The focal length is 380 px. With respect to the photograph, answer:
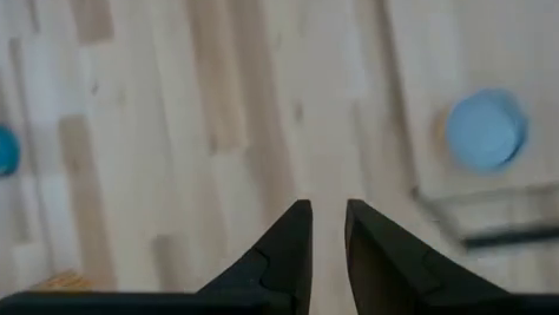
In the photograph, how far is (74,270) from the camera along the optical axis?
0.448 metres

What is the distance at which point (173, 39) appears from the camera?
0.416 m

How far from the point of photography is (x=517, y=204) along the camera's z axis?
0.359 meters

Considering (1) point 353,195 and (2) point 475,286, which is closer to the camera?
(2) point 475,286

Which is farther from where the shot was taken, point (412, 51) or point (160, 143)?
point (160, 143)

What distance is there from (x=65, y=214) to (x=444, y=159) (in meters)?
0.411

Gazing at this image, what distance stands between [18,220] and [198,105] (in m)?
0.259

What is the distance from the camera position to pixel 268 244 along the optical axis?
0.077 metres

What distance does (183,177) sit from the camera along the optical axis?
1.379ft

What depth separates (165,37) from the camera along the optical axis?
418 mm

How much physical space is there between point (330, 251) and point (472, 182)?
0.154 m

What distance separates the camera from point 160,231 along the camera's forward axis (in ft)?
1.402

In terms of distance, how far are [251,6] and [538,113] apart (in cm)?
28.9

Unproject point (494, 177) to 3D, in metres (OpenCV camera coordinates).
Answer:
(0.186, 0.017, 0.323)

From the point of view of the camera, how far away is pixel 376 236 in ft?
0.263

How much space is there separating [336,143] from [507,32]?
18.0cm

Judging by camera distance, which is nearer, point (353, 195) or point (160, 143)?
point (353, 195)

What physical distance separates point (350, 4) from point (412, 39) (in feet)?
0.279

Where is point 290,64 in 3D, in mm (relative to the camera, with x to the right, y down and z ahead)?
(12, -96, 395)

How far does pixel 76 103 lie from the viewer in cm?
43.9

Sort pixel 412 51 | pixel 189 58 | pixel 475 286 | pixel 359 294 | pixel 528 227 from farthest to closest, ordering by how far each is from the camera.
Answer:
pixel 189 58, pixel 528 227, pixel 412 51, pixel 359 294, pixel 475 286

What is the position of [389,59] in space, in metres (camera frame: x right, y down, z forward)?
(0.110, -0.098, 0.377)

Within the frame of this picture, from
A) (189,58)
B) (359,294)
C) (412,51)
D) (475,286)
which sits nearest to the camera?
(475,286)
